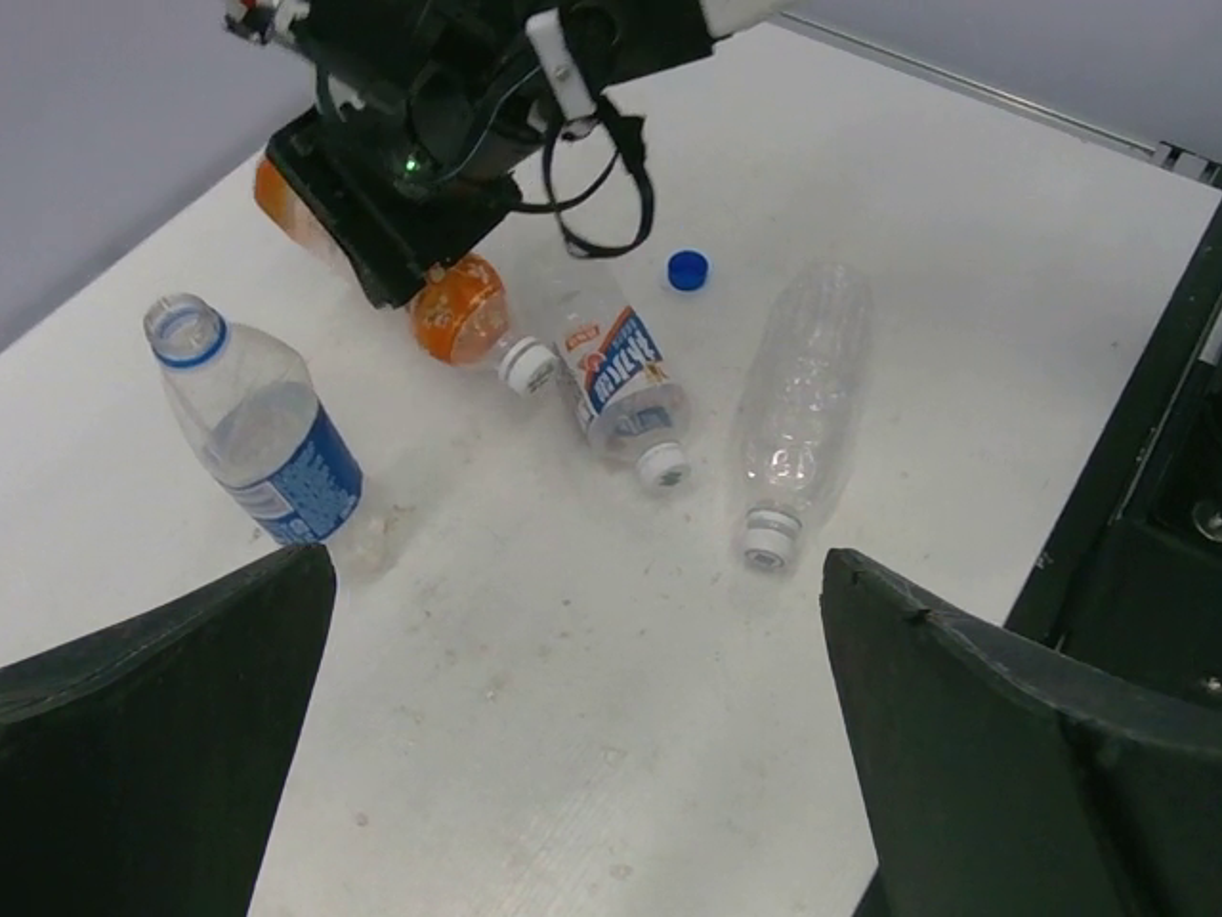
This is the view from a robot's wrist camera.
Vertical direction in the photo, the white cap at (659, 467) to the blue cap at (688, 266): up.
If the orange bottle at (468, 335) were picked up and set down at the blue cap at (688, 266), it would have traveled across the image to the right.
In this photo, the way the plain bottle at (806, 377) must go, left or right, to reach the orange bottle at (468, 335) is left.
From the camera's view, relative to the white cap at (659, 467), the orange bottle at (468, 335) is on the left.
